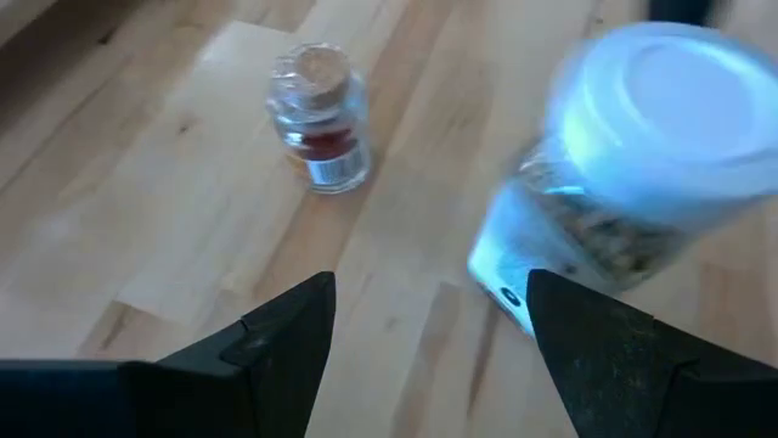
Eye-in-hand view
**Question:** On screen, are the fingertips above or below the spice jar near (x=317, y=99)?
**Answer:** below

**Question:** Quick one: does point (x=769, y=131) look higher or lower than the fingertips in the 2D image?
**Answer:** higher

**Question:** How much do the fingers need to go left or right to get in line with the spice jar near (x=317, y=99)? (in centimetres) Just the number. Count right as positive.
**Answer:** -3.8

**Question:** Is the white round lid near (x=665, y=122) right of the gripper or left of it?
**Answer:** right

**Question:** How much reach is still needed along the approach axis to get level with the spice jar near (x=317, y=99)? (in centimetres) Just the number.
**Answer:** 5.5

